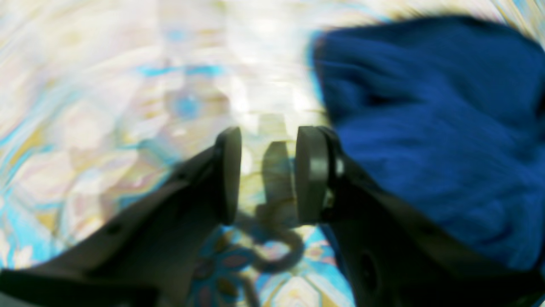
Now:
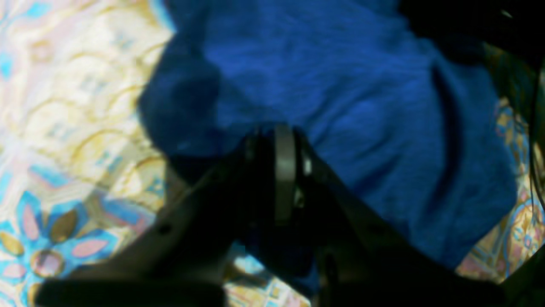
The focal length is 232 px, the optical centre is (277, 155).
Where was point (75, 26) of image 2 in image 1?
[252, 93]
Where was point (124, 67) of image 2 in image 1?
[280, 127]
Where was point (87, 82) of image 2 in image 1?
[252, 136]
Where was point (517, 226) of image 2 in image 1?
out of view
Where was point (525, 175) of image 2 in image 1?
out of view
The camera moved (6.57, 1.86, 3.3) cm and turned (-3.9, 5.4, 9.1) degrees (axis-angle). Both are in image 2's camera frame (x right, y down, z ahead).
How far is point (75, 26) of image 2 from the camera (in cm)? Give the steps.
Match in image 1: (252, 93)
Lens distortion: small
With the camera's turn undone = (252, 93) rotated by (3.9, -5.4, -9.1) degrees = (218, 81)
Parallax in x = 218 - 75 = 143 px
Pixels from centre = 218 - 277 = -59 px
Depth = (focal length × move right - pixels from centre × move ahead) / parallax = (232 × 6.57 - (-59) × 3.3) / 143 = (1524.24 - (-194.7)) / 143 = 1718.94 / 143 = 12.0 cm
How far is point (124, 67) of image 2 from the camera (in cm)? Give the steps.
Match in image 1: (280, 127)
Lens distortion: small
With the camera's turn undone = (280, 127) rotated by (3.9, -5.4, -9.1) degrees = (252, 112)
Parallax in x = 252 - 124 = 128 px
Pixels from centre = 252 - 277 = -25 px
Depth = (focal length × move right - pixels from centre × move ahead) / parallax = (232 × 6.57 - (-25) × 3.3) / 128 = (1524.24 - (-82.5)) / 128 = 1606.74 / 128 = 12.6 cm
